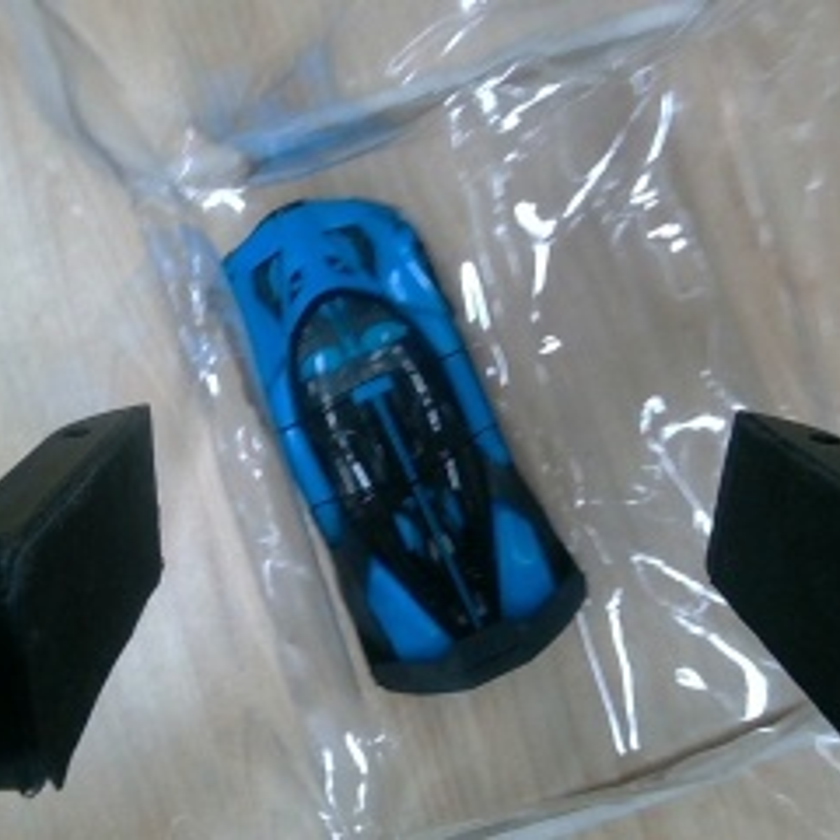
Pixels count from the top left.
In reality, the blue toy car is 6 cm wide.
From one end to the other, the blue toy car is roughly 15 cm.
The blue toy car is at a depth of 22 cm.
